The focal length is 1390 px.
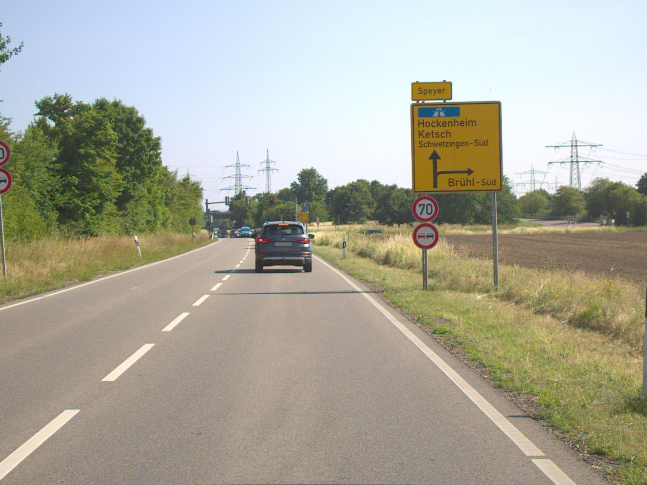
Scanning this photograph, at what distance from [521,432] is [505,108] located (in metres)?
21.3

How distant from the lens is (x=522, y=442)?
9.59 metres

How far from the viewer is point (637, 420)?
10.4 m

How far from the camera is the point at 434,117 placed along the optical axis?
30.8 meters

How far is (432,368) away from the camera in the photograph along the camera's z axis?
1431 cm

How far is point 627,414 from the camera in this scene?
1085 cm

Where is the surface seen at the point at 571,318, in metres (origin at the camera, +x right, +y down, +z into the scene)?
(3.84, 1.17, 21.46)

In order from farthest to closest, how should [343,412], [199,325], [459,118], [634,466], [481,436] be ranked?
[459,118] → [199,325] → [343,412] → [481,436] → [634,466]

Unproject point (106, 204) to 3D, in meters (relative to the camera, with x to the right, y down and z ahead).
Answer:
(-10.55, -1.82, 67.24)

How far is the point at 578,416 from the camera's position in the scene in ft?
34.4

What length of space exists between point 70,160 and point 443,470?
199 feet

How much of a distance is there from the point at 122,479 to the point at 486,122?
2341 centimetres

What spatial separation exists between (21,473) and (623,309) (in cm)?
1225

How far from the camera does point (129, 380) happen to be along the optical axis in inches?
519

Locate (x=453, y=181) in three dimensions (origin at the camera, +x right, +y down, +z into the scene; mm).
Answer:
(2875, -1348, 30765)

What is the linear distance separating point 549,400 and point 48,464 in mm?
4836

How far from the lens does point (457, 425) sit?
1034 centimetres

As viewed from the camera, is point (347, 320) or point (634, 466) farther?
point (347, 320)

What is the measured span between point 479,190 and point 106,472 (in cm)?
2305

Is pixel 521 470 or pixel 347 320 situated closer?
pixel 521 470

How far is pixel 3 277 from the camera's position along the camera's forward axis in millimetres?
29858

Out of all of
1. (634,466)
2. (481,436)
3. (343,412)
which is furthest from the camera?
(343,412)

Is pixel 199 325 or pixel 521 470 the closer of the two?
pixel 521 470
